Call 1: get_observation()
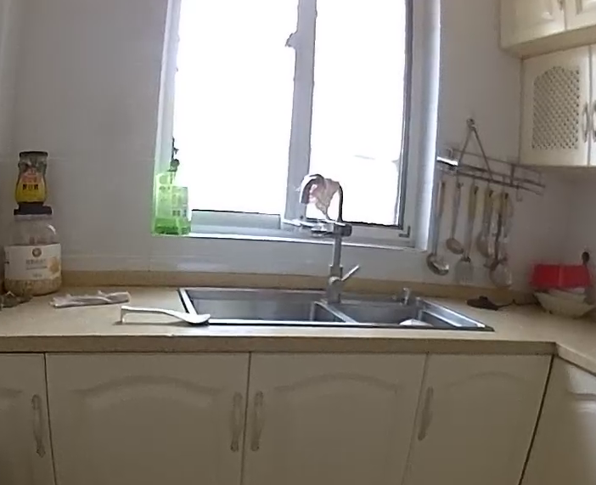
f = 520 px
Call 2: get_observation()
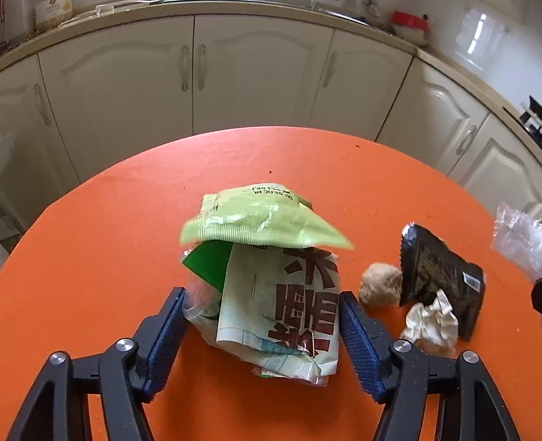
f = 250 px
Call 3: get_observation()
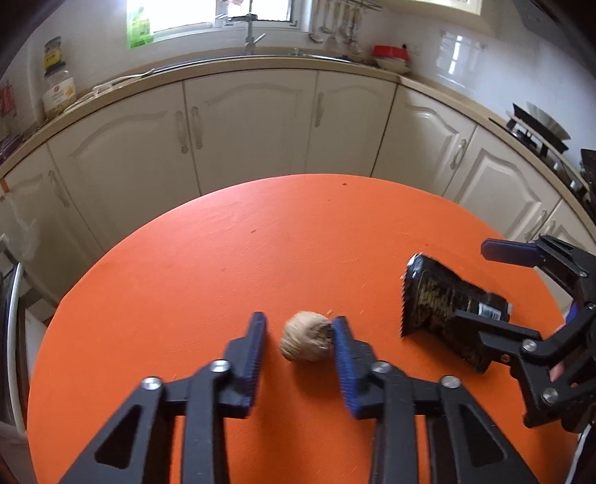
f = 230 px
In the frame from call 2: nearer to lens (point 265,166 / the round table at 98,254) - the round table at 98,254
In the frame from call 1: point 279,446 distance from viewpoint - 4 feet
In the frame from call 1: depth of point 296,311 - 5 feet
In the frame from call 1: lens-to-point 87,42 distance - 5 feet
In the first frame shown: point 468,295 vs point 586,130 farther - point 468,295
